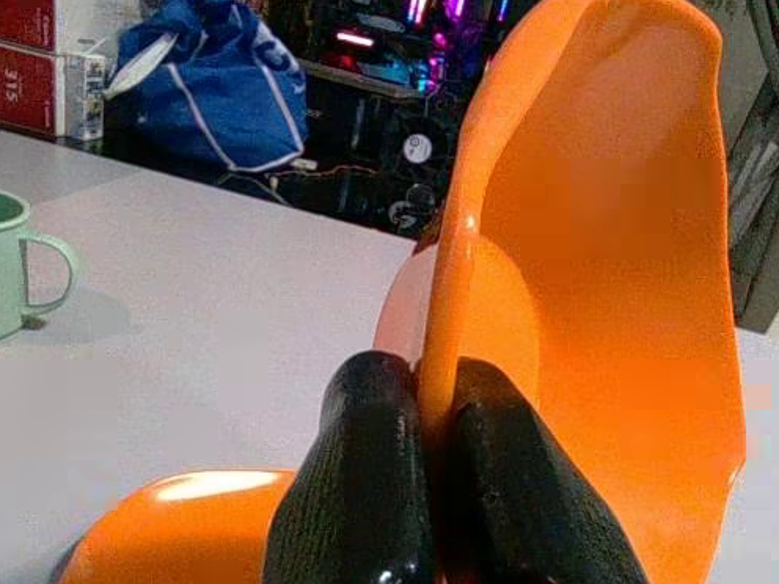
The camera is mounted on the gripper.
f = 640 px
Q1. Holding the camera still, in which sideways direction must the blue bag at 217,90 be moved to be centred in the image?
Options: left | right
A1. right

Q2. With an aperture of 30 inches, is the gripper wide enough for the blue bag at 217,90?
Options: Yes | No
A2. Yes

